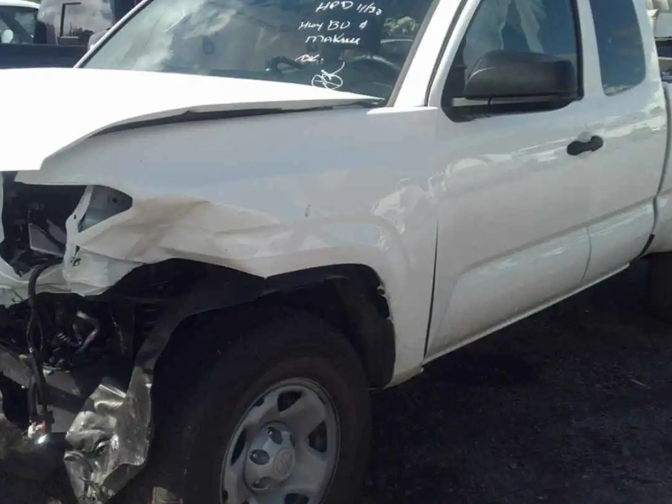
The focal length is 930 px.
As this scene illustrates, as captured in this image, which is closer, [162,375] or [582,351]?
[162,375]

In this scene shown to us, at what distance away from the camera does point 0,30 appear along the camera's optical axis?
36.6 ft

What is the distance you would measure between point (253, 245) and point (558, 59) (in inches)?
59.0

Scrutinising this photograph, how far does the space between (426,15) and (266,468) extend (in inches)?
68.0

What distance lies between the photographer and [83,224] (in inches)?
89.7

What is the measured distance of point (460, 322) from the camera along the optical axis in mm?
3504

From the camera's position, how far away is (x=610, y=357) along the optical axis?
17.0 feet

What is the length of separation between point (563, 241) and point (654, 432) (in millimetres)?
1005

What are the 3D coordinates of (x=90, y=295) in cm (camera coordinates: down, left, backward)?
(11, 63, -235)

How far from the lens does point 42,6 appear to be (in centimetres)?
1206

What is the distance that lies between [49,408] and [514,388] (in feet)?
8.90

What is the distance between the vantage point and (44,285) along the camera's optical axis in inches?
93.8

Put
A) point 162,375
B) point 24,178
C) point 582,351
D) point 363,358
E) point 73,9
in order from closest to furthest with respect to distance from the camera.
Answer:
point 24,178 < point 162,375 < point 363,358 < point 582,351 < point 73,9

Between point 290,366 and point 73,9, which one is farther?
point 73,9

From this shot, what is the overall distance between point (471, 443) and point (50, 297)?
2139mm

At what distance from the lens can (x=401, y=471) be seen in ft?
12.4

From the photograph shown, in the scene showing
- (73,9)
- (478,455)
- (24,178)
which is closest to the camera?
(24,178)

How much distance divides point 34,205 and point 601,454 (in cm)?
265

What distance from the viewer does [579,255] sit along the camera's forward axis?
412cm

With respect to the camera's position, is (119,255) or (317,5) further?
(317,5)

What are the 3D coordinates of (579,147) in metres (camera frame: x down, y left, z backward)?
(-0.42, -0.99, -3.91)

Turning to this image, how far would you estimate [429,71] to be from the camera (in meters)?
3.27

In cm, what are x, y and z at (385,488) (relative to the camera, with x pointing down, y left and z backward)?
(93, -19, -363)
